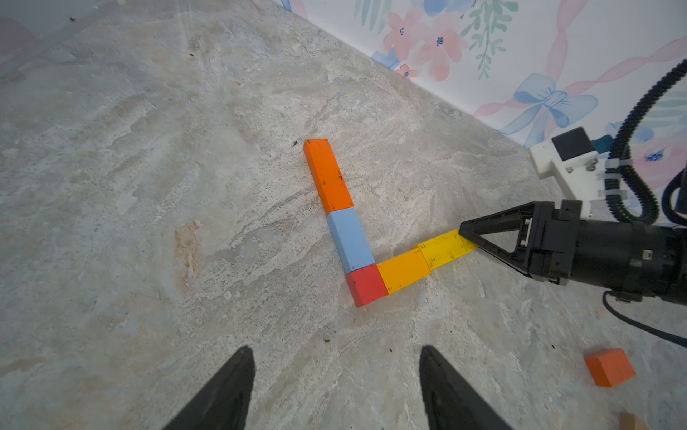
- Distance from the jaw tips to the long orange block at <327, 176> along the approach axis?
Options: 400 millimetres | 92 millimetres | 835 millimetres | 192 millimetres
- 192 millimetres
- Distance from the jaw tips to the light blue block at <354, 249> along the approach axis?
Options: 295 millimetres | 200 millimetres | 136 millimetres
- 136 millimetres
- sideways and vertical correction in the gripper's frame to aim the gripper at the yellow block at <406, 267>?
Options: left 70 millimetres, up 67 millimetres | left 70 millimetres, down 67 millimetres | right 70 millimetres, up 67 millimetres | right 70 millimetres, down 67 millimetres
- right 70 millimetres, down 67 millimetres
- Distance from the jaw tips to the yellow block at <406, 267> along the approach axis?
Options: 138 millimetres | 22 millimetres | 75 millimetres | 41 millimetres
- 138 millimetres
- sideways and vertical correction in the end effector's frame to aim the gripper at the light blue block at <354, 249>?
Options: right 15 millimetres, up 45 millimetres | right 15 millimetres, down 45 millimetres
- right 15 millimetres, down 45 millimetres
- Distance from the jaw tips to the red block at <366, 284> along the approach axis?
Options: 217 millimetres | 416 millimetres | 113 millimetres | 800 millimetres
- 113 millimetres
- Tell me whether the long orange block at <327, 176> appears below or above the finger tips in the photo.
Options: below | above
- above
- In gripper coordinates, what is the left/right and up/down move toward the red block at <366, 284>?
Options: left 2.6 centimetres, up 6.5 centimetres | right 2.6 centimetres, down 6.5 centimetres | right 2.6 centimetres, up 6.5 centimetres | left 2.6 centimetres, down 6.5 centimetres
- right 2.6 centimetres, down 6.5 centimetres
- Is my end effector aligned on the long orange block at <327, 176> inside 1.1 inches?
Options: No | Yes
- Yes
